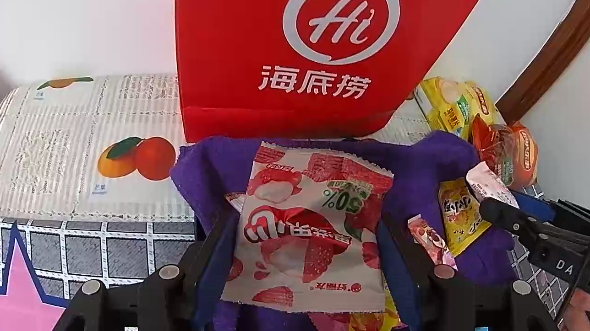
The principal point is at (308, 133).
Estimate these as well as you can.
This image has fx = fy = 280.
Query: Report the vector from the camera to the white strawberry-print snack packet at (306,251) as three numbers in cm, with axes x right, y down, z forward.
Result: (0.1, 4.0, 10.1)
